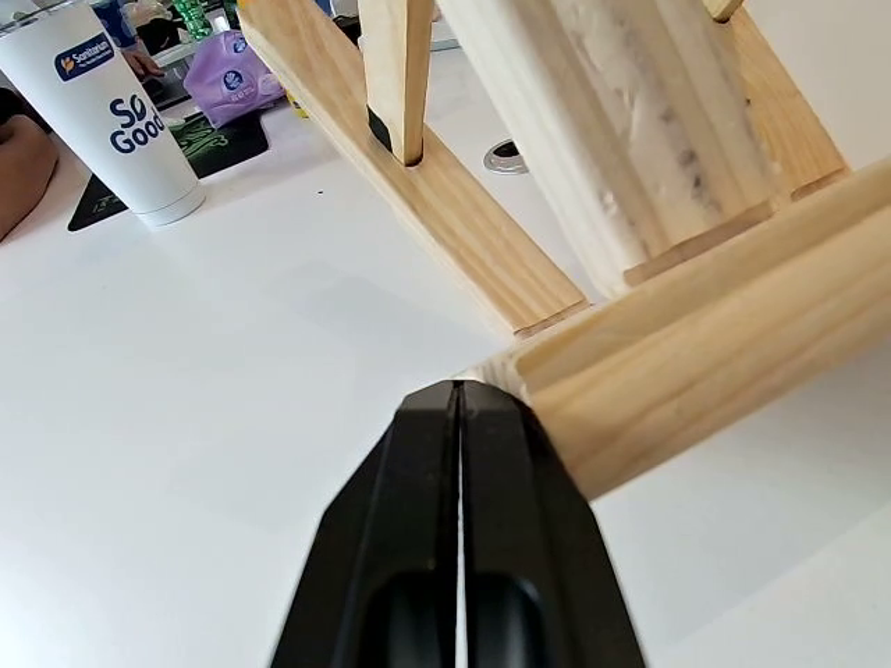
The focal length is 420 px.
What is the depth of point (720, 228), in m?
0.086
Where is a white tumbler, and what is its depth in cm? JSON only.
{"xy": [103, 117], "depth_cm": 34.8}
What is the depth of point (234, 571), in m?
0.176
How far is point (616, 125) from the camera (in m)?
0.084
